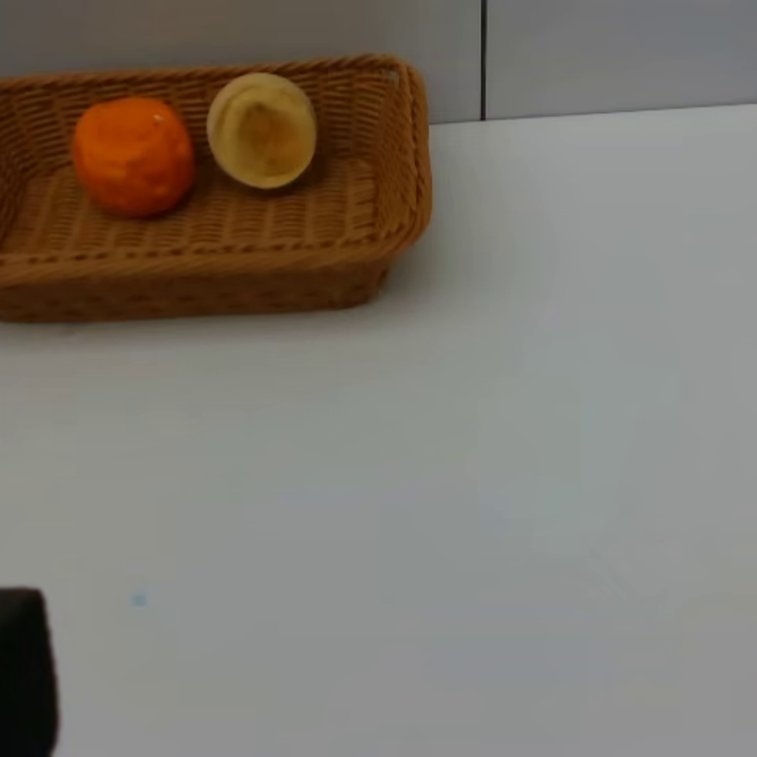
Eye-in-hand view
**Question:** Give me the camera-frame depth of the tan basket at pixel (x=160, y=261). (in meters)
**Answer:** 0.474 meters

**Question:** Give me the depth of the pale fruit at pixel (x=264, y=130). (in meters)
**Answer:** 0.562 meters

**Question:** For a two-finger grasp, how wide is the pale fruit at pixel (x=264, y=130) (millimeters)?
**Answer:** 63 millimeters

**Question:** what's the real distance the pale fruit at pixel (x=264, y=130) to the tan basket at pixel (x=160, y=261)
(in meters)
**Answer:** 0.132 meters

